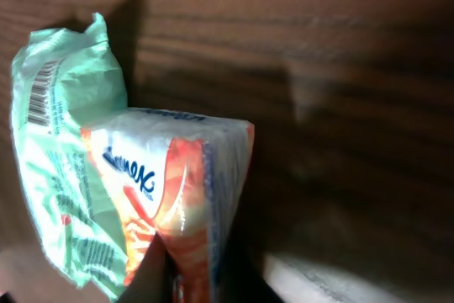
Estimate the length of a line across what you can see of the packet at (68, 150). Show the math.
Actual size ≈ 11.7 cm
Edge pixels: (68, 30), (69, 280)
Apparent size = √((69 − 68)² + (280 − 30)²) = 250 px
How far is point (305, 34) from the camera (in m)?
0.06
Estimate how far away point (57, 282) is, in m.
0.26
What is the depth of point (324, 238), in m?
0.07
